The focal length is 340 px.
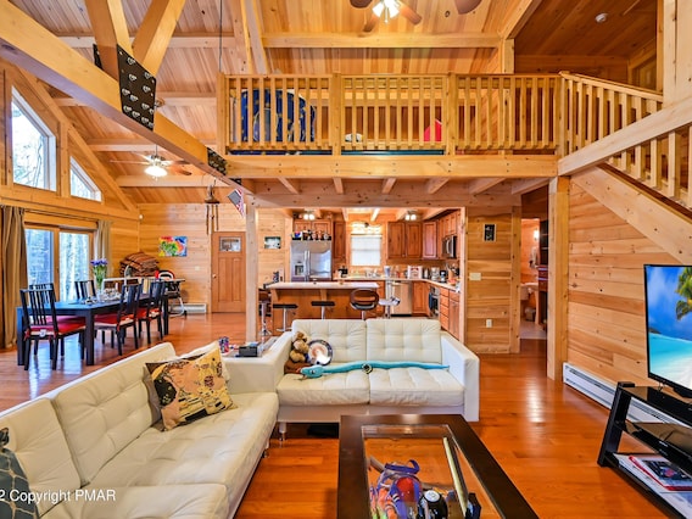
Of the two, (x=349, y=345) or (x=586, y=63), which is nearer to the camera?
(x=349, y=345)

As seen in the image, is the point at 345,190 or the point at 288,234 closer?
the point at 345,190

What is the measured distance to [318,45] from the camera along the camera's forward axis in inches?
202

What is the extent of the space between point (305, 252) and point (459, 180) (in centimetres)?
415

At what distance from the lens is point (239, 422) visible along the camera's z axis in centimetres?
210

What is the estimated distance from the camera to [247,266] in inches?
201

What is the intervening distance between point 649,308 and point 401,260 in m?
6.78

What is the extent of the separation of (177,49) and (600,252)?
679 cm

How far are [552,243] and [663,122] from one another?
1.73m

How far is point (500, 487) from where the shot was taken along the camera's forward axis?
4.82 ft

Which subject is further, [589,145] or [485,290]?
[485,290]

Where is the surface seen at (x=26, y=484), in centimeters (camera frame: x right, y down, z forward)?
(-109, 77, 119)

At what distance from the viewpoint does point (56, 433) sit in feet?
4.83

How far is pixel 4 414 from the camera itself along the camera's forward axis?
135cm

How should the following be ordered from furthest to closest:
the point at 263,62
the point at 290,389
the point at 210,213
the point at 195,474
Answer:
the point at 210,213 → the point at 263,62 → the point at 290,389 → the point at 195,474

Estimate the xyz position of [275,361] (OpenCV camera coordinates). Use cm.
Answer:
(-55, 81, 272)

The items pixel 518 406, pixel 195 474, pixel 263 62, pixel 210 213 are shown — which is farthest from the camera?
pixel 210 213

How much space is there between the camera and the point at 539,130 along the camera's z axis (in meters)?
4.70

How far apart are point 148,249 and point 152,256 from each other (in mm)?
257

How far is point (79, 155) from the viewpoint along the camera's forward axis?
23.5 ft

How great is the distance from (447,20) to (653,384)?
515cm

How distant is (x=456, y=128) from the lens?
4.05 meters

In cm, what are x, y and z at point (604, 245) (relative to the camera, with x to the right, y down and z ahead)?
(259, -14, 338)
